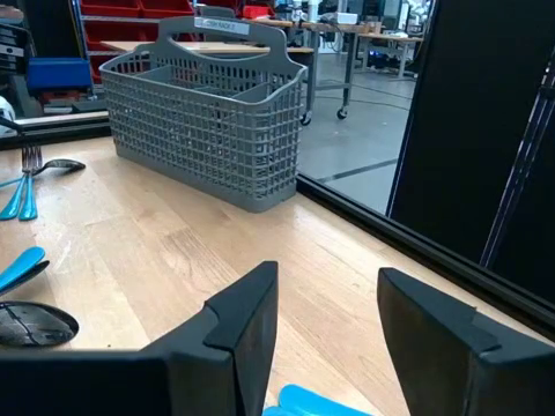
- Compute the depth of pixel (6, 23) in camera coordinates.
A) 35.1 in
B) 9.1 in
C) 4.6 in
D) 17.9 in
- D
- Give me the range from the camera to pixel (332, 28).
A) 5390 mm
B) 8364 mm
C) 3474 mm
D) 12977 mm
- C
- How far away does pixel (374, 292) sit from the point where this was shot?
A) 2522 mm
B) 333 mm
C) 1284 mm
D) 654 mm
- B
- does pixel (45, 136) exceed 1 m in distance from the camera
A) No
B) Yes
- A
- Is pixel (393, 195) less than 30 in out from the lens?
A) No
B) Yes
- A
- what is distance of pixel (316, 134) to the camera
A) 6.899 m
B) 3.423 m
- B
